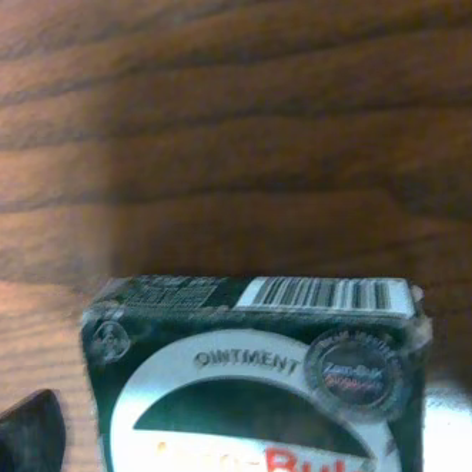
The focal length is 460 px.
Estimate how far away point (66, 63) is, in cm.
10.0
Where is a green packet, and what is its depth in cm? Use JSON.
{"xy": [257, 371], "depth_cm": 7.7}
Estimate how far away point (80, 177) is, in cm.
10.5
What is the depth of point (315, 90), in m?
0.090
